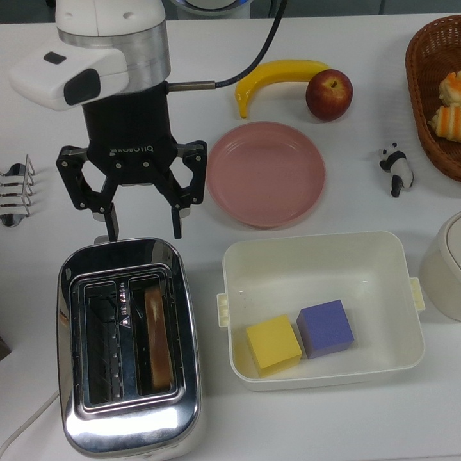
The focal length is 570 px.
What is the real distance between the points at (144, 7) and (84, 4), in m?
0.044
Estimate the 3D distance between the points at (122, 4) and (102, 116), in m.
0.097
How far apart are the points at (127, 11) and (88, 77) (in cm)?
5.8
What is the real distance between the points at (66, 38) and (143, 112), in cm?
8.3
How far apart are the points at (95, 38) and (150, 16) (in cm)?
4.6
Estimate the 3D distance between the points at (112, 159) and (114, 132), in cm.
4.9
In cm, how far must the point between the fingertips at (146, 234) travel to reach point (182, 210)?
5.3
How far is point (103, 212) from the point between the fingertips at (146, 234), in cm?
5.5
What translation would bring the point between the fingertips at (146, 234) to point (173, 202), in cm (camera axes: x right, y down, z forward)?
3.4, -3.3, -3.7
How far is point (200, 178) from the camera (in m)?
0.553
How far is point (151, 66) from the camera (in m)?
0.464
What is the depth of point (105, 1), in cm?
42.2
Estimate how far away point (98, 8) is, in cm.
42.4
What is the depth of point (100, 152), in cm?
53.0
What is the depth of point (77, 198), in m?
0.557
